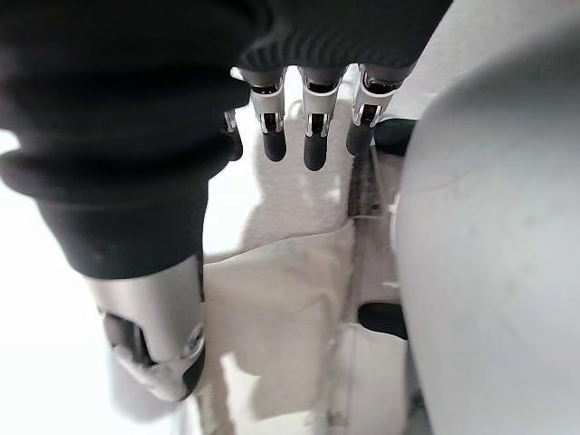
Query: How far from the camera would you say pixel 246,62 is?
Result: 89 mm
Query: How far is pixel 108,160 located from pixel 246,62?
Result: 50 mm
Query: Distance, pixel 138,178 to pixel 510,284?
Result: 190 mm
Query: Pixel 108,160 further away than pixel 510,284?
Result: no
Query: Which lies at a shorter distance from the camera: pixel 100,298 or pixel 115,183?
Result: pixel 115,183
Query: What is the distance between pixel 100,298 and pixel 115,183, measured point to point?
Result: 93 mm
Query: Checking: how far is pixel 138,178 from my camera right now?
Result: 80 mm
